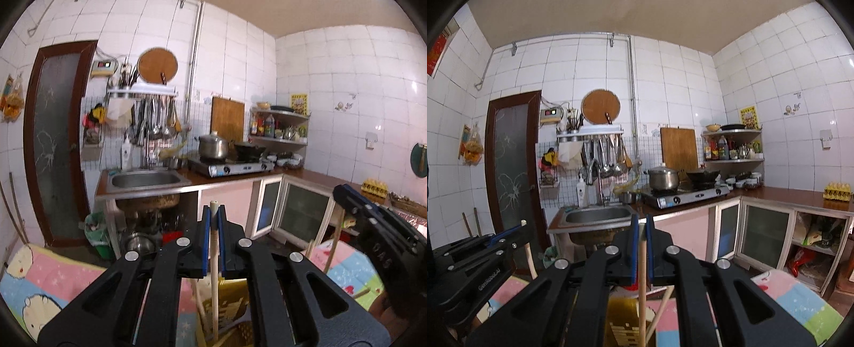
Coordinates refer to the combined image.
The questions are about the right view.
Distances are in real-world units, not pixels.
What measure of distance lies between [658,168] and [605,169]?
436mm

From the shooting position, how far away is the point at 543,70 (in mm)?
1216

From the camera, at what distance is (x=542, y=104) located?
1250mm

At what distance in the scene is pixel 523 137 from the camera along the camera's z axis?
1227 millimetres

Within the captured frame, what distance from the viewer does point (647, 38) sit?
1565 mm

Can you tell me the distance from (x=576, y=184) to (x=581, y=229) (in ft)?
2.075

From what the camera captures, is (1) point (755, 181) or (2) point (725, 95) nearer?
(1) point (755, 181)

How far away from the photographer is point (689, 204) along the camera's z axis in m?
1.164

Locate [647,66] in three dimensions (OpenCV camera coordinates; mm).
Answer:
(81, -1242, 1582)

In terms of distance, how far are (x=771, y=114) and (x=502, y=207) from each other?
298.8cm

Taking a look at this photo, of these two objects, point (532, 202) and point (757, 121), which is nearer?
point (532, 202)

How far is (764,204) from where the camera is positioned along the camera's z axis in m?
1.024

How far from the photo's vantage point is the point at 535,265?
1.271 metres

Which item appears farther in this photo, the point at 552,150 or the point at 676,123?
the point at 676,123

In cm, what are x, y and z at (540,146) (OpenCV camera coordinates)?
(-90.2, -25.7, 127.4)

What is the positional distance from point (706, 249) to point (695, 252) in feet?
0.390

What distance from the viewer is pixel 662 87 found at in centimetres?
164.4
